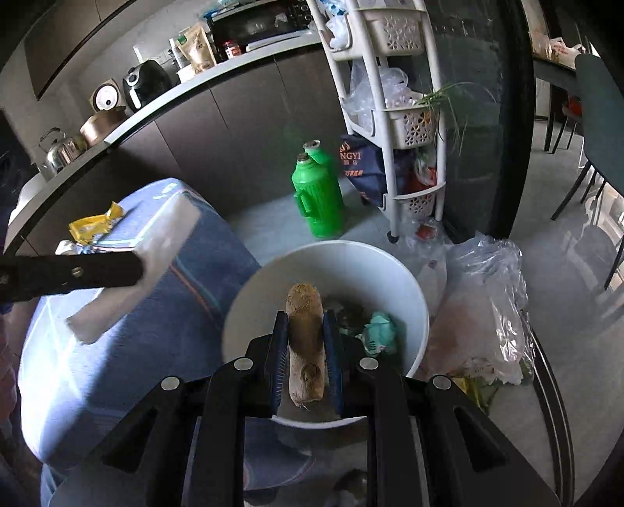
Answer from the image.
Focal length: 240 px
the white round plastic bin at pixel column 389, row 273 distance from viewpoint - 0.236m
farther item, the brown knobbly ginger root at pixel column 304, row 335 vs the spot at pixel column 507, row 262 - the spot at pixel column 507, row 262
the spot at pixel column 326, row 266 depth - 0.286m
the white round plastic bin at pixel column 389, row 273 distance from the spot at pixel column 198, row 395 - 0.212m
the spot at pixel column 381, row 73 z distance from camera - 0.527m
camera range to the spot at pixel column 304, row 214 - 0.869m
